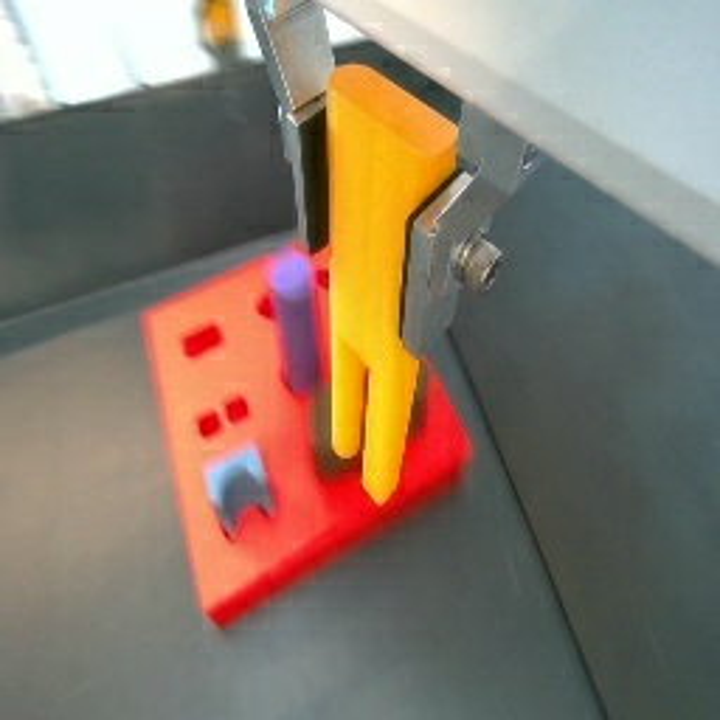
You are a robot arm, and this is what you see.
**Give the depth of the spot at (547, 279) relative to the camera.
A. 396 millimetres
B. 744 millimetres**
A

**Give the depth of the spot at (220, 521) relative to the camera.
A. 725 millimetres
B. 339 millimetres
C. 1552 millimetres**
B

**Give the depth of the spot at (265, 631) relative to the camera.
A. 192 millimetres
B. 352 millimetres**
B

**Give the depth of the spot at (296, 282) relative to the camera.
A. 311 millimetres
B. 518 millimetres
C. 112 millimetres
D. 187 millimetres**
A

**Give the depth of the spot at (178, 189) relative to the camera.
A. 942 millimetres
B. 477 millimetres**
B

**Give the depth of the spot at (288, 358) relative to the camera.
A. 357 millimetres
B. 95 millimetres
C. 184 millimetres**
A

